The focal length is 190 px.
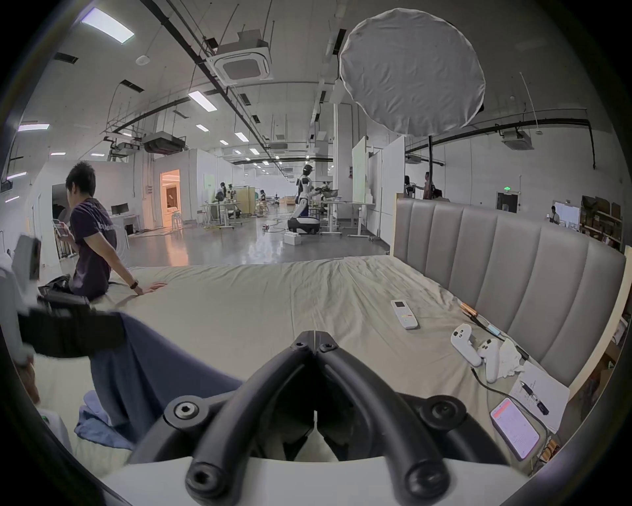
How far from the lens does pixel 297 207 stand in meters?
4.07

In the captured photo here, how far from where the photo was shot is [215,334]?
440 millimetres

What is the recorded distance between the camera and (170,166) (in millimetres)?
5158

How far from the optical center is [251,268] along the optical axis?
91.3cm

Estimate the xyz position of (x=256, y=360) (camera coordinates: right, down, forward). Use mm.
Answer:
(-136, 247, 370)

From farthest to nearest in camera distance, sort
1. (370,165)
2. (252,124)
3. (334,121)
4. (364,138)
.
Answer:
(252,124), (334,121), (370,165), (364,138)

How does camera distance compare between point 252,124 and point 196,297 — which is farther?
point 252,124

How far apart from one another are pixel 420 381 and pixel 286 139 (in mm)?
8087

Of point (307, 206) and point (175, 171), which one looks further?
point (175, 171)

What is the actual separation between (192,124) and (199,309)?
811.8 centimetres

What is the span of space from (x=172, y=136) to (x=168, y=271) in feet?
22.88

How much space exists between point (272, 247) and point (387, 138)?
5763mm

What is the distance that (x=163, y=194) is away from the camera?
530.0 centimetres

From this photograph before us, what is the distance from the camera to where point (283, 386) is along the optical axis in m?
0.06

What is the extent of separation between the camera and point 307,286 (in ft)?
2.43

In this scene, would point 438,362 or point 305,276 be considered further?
point 305,276

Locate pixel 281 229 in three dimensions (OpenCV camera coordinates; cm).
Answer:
(-87.6, -61.8, 469.8)

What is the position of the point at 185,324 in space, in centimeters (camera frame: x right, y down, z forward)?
(-40.2, 22.0, 45.7)

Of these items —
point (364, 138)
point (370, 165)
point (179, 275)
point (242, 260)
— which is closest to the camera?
point (179, 275)

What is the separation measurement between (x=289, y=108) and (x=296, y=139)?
133.2 cm

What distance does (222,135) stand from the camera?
5.81m

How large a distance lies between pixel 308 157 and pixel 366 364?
7.24 meters

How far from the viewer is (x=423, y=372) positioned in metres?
0.32
